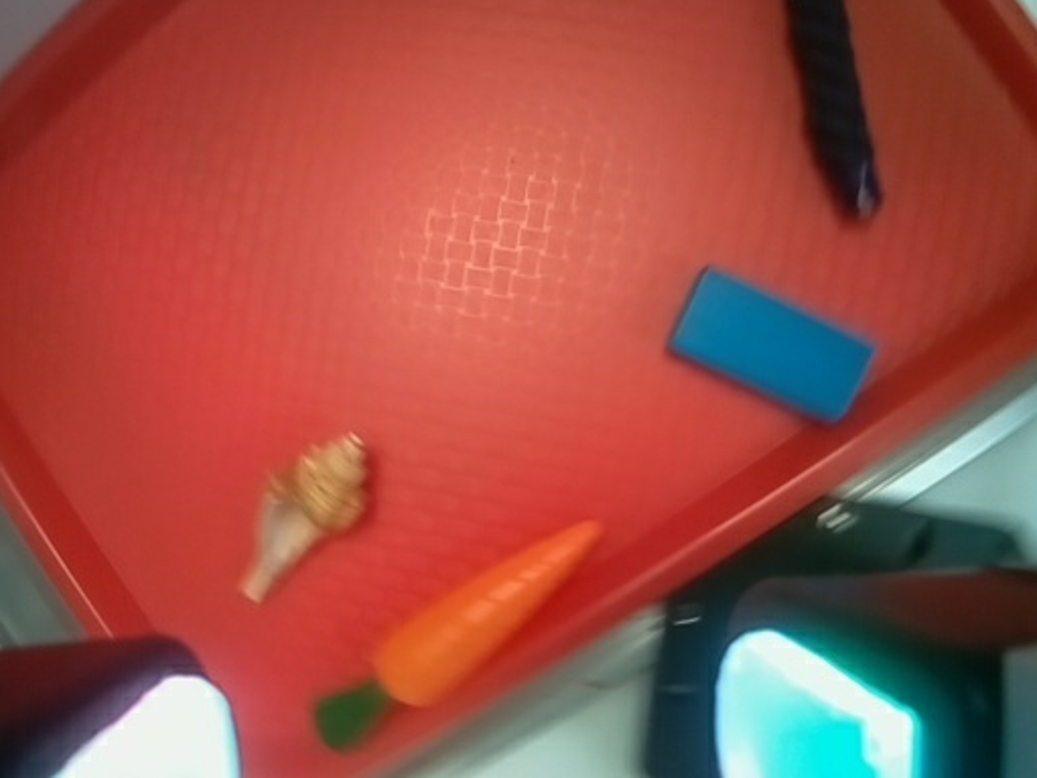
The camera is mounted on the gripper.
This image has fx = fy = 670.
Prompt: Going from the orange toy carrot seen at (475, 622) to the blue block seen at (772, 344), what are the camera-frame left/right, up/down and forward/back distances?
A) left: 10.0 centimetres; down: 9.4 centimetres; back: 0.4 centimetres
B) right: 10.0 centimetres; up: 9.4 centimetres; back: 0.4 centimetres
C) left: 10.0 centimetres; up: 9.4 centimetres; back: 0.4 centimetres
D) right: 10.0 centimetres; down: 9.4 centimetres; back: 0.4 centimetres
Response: B

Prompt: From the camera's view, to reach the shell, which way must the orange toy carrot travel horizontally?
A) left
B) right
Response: A

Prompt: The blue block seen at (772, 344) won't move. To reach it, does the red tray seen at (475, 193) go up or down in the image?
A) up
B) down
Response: B

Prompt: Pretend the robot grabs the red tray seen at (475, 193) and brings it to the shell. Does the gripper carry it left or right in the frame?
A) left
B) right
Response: A

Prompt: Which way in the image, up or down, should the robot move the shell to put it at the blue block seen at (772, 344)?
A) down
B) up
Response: B

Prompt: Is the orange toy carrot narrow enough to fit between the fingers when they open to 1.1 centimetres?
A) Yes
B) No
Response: B

